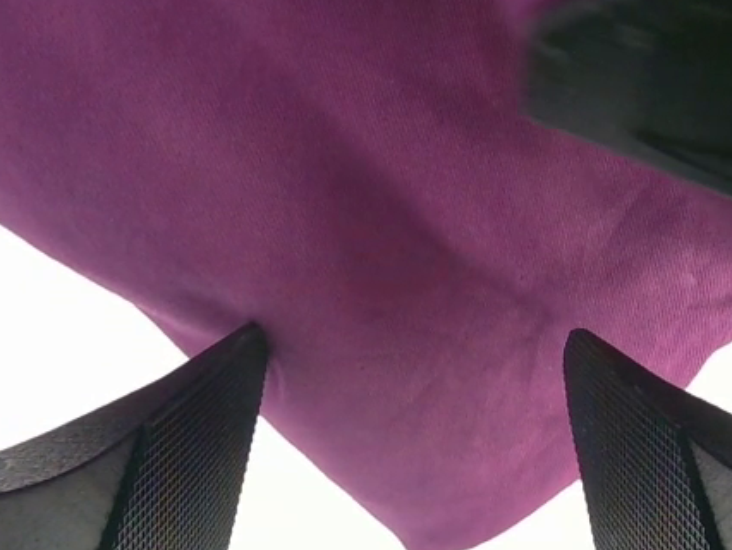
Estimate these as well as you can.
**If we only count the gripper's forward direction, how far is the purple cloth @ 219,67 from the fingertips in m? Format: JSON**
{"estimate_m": 0.026}

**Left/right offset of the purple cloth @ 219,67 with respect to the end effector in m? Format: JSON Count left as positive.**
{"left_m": 0.036}

